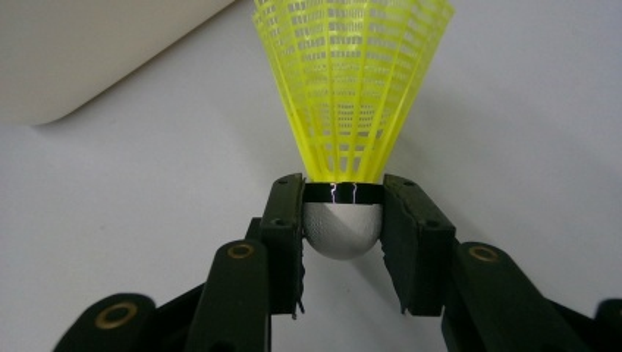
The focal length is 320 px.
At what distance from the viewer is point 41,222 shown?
15.9cm

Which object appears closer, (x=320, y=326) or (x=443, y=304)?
(x=443, y=304)

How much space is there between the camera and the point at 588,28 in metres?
0.160

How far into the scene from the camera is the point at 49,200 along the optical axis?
0.533 feet

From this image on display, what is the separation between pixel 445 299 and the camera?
2.84 inches

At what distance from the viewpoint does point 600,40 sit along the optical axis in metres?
0.157

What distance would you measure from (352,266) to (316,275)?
0.052 ft

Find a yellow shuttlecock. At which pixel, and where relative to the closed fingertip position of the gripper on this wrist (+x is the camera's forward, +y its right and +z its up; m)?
(351, 94), offset (-0.029, 0.002, 0.028)

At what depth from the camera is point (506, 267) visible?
63mm

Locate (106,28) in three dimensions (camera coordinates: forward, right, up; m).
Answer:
(0.147, -0.095, 0.069)

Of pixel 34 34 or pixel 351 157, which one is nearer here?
pixel 351 157

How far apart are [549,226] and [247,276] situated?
12.9 centimetres

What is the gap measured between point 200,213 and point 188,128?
0.048 meters

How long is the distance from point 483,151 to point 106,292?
0.595ft

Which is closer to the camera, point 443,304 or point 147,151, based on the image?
point 443,304

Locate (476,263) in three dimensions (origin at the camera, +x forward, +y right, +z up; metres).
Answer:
(0.064, 0.033, -0.018)

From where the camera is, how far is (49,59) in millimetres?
143

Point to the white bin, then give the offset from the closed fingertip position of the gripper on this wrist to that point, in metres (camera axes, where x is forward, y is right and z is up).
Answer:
(88,50), offset (0.038, -0.114, 0.066)

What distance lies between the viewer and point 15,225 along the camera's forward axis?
6.29 inches

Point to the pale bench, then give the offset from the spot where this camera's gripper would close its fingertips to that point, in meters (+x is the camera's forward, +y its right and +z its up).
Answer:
[528, 147], offset (0.030, 0.089, 0.019)
